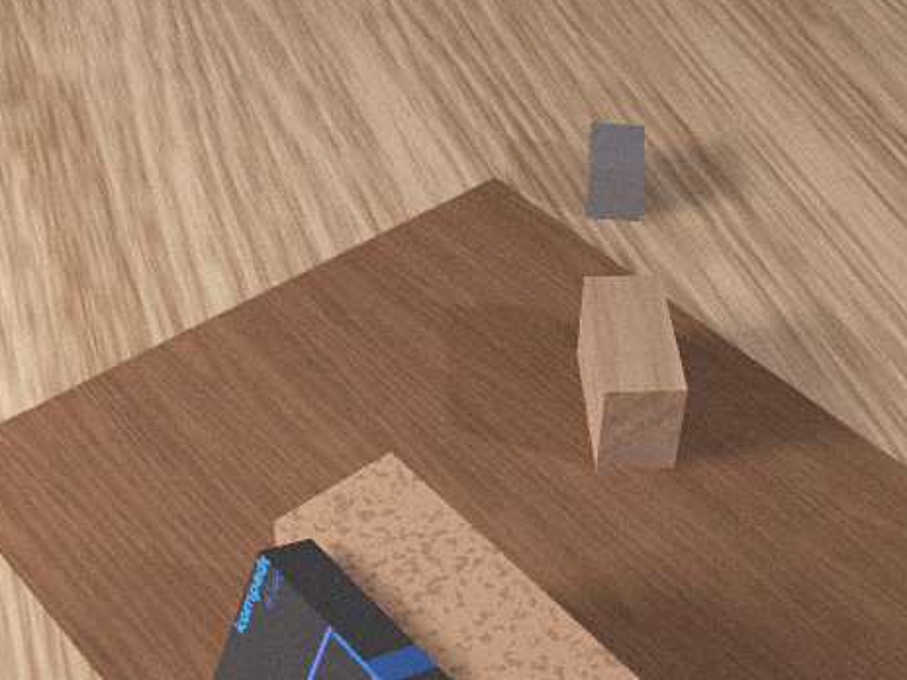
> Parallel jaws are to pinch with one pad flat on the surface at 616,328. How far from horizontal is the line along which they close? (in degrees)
90
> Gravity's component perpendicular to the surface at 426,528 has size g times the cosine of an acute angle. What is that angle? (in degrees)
0
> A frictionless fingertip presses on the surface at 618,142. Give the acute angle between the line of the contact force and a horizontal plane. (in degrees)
90
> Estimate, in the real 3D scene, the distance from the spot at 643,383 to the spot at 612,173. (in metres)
0.148
